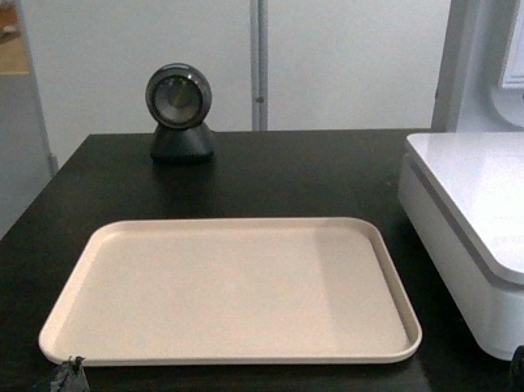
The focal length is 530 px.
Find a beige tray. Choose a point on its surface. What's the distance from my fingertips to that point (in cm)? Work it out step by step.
Where the fingertips would meet: at (292, 363), depth ≈ 10.0 cm
Beige tray: at (278, 290), depth ≈ 47.7 cm
Forward = object depth - fingertip depth = 47.7 - 10.0 = 37.7 cm
Right of the fingertips ≈ 2.0 cm
Down from the fingertips ≈ 1.9 cm
Distance = √(forward² + right² + down²) = √(37.7² + 2.0² + 1.9²) = 37.8 cm
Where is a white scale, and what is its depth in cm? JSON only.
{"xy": [519, 58], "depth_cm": 57.5}
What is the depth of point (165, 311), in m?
0.456
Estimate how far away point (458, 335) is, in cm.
41.7
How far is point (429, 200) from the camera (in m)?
0.486
